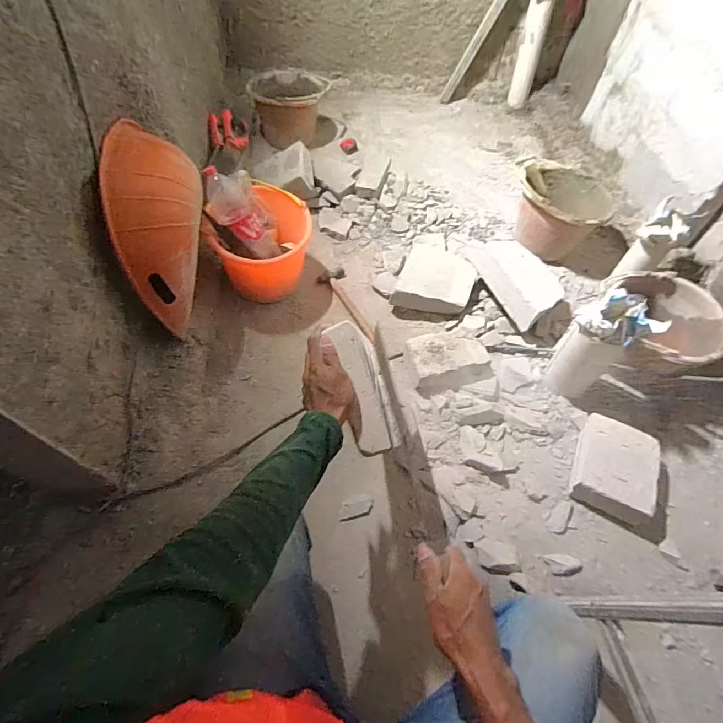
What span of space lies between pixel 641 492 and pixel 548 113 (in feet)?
5.454

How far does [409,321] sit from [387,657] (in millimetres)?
795

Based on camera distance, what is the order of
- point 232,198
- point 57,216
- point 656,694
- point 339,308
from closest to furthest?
1. point 57,216
2. point 656,694
3. point 232,198
4. point 339,308

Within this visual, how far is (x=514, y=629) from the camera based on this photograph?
1.801 ft

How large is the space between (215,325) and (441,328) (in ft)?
2.029

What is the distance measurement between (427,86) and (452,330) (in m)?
1.380

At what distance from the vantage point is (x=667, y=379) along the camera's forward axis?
107.0 centimetres

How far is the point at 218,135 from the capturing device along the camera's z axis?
1464mm

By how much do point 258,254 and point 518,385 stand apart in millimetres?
772

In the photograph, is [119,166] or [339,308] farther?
[339,308]

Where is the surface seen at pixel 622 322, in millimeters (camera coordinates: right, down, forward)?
(531, -80, 847)

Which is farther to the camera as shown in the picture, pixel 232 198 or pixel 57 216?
pixel 232 198

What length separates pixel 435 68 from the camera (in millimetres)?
1838

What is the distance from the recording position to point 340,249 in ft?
4.438

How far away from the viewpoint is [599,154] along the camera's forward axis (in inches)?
62.71

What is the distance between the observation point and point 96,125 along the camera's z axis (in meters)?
0.792

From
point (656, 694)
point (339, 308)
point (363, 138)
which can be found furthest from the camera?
point (363, 138)

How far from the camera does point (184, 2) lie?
1.247 meters

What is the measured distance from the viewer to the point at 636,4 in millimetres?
1380

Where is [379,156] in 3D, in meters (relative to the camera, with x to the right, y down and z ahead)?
(0.072, -0.797, 1.622)

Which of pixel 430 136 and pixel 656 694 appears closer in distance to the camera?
pixel 656 694

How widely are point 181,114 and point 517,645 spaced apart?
147.0cm

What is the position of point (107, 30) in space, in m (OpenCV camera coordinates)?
(-0.510, -0.664, 0.836)
